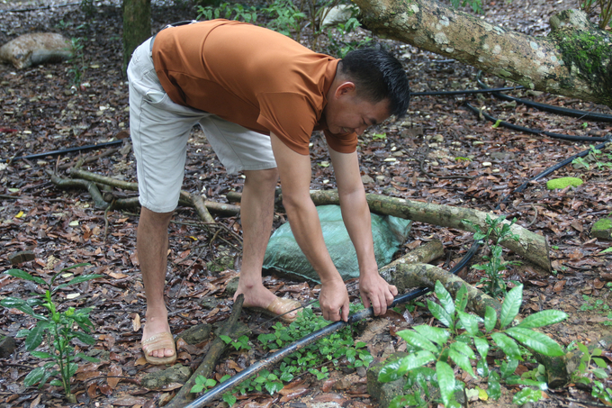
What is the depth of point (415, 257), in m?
2.693
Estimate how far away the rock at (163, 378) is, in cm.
217.8
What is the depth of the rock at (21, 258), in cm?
319.9
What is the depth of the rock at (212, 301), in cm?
283.6
